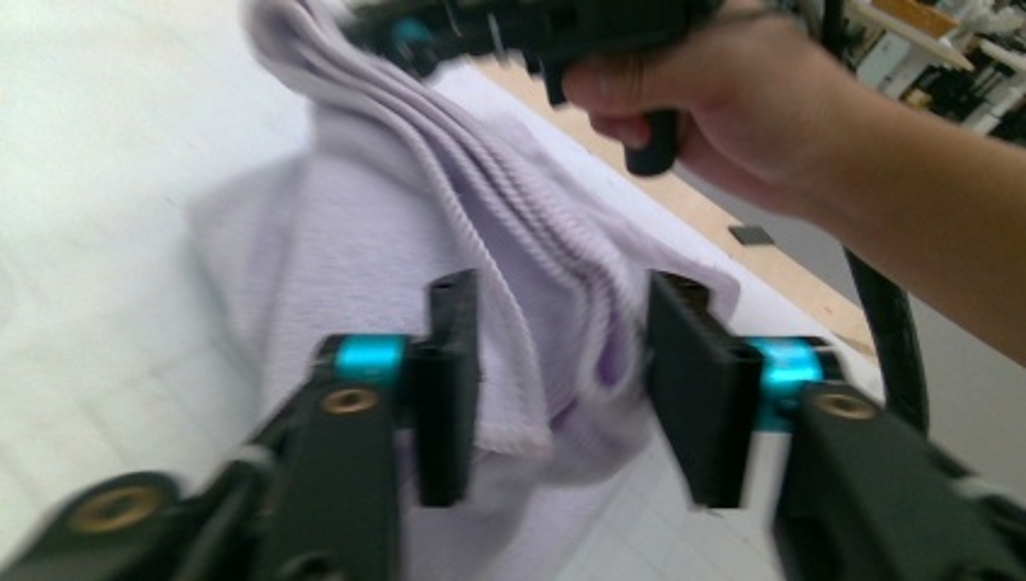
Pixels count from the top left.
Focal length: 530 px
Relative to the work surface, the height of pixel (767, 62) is 0.136 metres.
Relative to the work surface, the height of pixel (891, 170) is 0.125 metres.
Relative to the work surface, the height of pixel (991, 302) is 0.104 metres.
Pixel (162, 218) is 0.000 metres above the work surface.
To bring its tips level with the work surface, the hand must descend 0.094 metres.
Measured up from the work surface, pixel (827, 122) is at 0.129 metres.
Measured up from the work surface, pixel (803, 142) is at 0.120 metres.
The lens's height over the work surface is 0.171 metres.
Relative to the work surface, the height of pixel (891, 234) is 0.106 metres.
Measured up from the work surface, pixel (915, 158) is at 0.132 metres.
